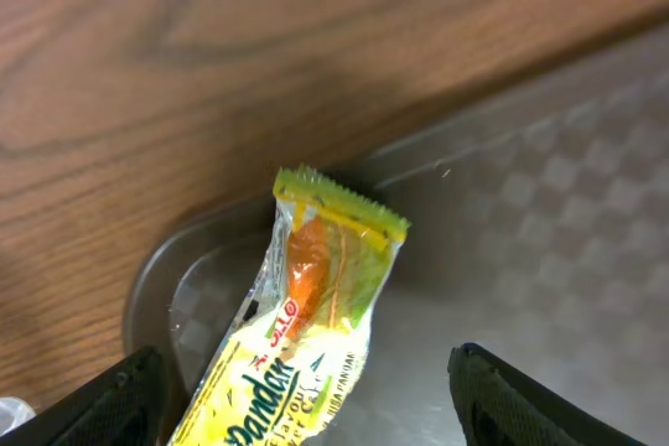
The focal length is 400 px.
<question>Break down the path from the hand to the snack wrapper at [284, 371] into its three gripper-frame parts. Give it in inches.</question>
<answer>0.3 in left, 1.6 in down and 1.5 in forward</answer>
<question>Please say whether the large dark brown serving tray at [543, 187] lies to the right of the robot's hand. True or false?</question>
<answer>true</answer>
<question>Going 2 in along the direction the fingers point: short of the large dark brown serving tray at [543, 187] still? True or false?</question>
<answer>true</answer>
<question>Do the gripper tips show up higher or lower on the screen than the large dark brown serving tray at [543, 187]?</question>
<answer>lower</answer>
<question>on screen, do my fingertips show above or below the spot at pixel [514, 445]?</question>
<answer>above</answer>
